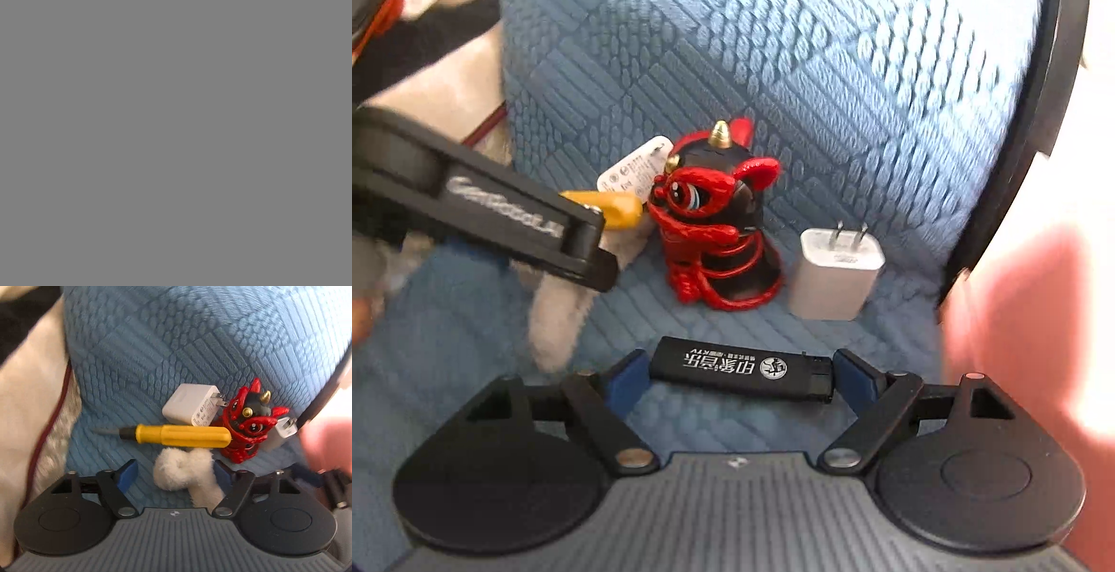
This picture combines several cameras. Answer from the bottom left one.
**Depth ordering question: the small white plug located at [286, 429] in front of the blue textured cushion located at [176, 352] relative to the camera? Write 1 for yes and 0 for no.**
0

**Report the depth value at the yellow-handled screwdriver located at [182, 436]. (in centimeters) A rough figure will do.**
16

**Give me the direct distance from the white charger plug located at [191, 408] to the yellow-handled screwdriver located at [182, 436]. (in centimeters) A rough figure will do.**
3

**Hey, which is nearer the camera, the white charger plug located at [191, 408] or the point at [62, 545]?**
point at [62, 545]

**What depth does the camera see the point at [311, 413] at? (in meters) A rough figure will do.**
0.21

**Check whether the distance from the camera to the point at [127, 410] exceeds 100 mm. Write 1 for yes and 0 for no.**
1

